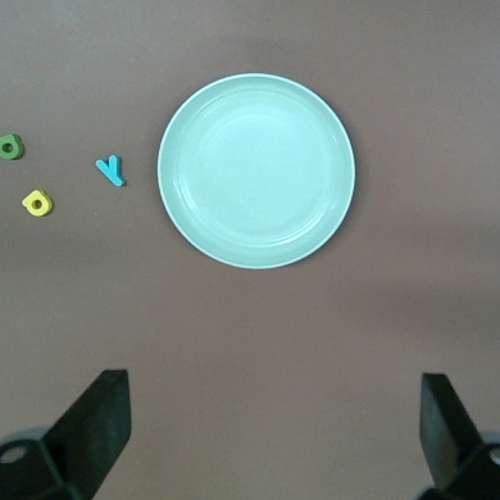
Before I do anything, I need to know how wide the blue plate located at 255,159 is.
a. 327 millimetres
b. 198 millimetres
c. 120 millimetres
b
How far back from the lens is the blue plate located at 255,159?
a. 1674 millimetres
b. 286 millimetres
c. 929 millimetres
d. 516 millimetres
d
